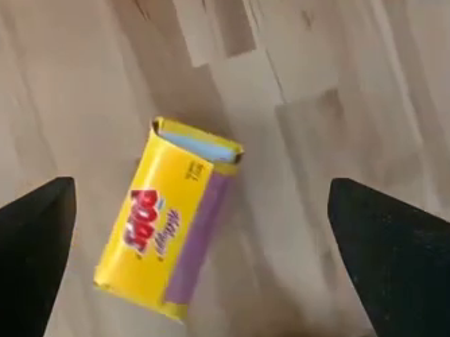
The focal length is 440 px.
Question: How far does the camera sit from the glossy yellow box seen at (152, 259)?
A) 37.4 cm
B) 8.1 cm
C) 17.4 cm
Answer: C)

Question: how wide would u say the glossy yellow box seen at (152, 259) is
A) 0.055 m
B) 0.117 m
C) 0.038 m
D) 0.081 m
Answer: C)

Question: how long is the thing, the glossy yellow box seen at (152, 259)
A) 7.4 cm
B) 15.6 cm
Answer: A)

